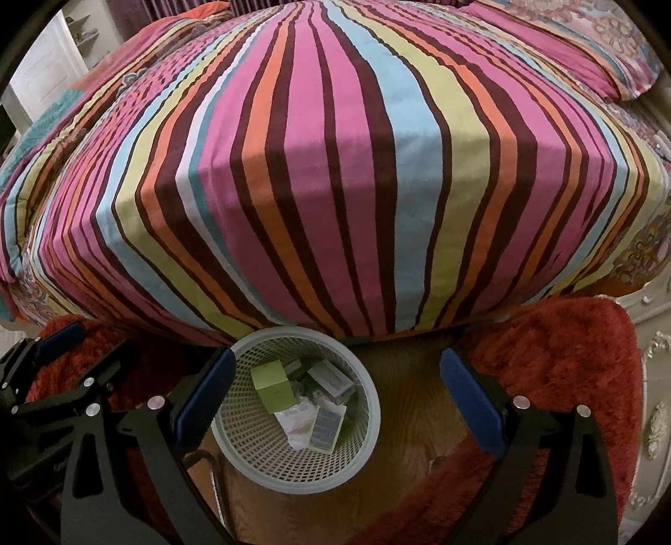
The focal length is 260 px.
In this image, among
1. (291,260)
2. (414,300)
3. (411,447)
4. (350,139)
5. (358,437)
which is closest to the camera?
(350,139)

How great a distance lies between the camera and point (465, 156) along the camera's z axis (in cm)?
13.8

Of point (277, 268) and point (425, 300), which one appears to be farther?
point (425, 300)

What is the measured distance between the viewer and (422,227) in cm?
18.5

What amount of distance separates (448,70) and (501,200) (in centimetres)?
12.6

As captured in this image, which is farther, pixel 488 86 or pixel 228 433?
pixel 228 433

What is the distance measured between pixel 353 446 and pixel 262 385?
6.72 inches

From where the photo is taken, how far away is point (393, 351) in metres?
0.53

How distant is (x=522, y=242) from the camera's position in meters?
0.20

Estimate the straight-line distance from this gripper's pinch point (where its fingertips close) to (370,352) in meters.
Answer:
0.43

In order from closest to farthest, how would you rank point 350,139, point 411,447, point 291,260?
1. point 350,139
2. point 291,260
3. point 411,447

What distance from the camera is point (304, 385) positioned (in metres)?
0.45

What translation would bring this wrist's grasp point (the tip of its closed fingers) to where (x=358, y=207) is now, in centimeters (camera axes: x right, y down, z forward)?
(1.1, -8.1, 3.7)

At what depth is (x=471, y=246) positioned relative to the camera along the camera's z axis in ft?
0.67

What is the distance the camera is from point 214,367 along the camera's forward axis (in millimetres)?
87

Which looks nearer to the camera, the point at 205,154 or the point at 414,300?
the point at 205,154

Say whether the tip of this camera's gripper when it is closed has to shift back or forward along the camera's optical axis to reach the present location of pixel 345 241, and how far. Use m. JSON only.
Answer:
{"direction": "forward", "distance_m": 0.063}

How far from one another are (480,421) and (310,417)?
41.7cm

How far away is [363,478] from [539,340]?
45.8 cm

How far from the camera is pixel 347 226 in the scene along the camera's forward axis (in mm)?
180

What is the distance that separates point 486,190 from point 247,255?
188mm

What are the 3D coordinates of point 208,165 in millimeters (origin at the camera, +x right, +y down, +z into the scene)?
(-87, -72, 144)

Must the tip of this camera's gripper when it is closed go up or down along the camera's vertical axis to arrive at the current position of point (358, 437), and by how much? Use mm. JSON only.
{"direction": "down", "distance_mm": 206}

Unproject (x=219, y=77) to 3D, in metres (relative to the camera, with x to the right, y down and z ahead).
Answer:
(-0.133, -0.219, 0.201)

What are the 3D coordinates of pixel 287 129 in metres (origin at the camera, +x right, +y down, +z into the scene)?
(-0.033, -0.092, 0.143)

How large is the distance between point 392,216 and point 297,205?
2.58 inches

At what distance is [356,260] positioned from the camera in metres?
0.21
